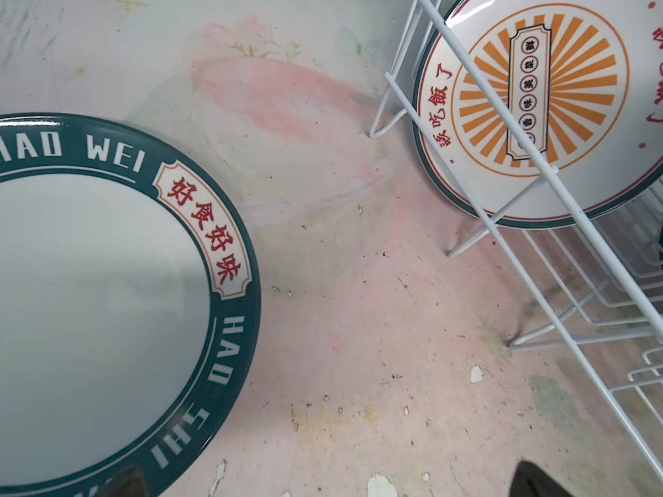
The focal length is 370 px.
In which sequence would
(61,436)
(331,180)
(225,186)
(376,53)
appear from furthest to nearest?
(376,53) → (331,180) → (225,186) → (61,436)

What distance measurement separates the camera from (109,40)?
277mm

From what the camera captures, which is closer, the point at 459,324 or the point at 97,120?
the point at 97,120

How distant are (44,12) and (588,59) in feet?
1.260

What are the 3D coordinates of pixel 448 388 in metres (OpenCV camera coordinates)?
(0.078, 0.089, 0.247)

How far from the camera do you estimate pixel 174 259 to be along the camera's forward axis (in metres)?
0.220

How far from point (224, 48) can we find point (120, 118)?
103 mm

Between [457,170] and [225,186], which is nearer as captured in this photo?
[225,186]

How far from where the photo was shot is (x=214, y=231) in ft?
0.720

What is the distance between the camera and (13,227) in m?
0.204

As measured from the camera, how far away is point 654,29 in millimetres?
247

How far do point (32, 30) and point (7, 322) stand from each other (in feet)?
0.645

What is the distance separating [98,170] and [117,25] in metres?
0.135

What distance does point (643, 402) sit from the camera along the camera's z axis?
0.293 m

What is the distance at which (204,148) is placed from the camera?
0.265 meters

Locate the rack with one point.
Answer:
(570, 200)

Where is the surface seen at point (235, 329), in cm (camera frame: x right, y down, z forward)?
(-5.2, 4.2, 19.8)

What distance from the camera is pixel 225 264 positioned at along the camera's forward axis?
214 mm
